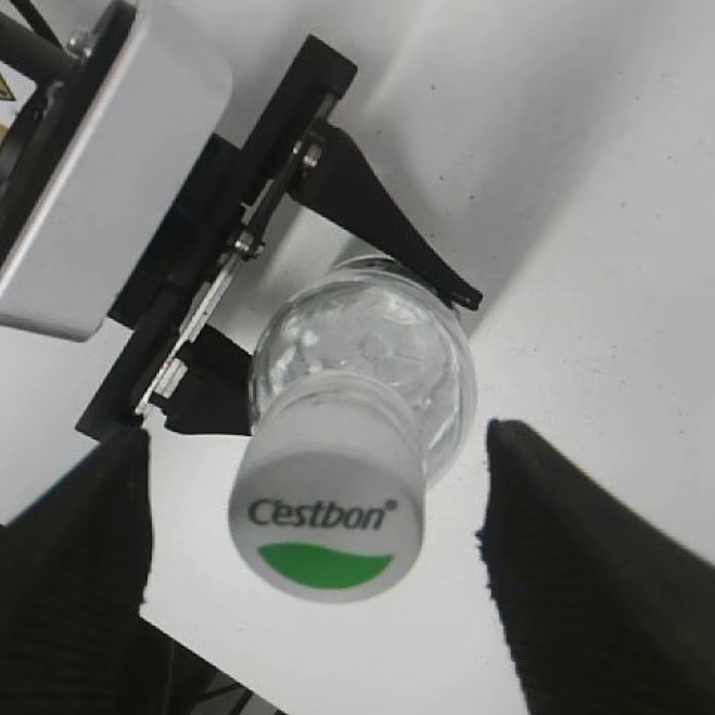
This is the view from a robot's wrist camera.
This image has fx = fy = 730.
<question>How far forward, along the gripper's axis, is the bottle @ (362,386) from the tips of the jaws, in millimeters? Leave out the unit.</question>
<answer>16</answer>
